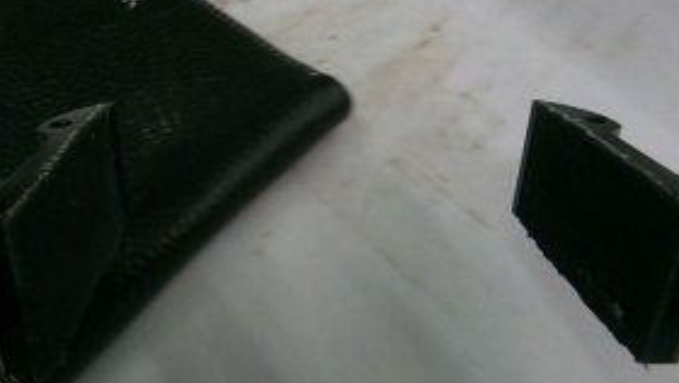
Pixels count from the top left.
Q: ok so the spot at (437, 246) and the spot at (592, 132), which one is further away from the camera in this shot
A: The spot at (437, 246)
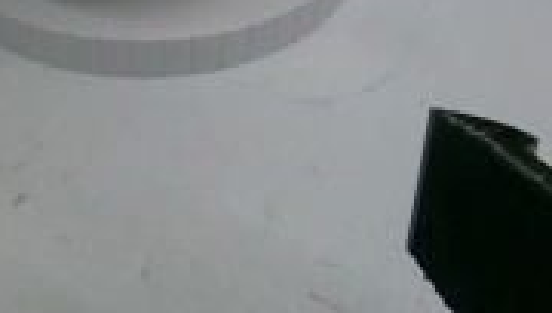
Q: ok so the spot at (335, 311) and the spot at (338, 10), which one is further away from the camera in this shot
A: The spot at (338, 10)
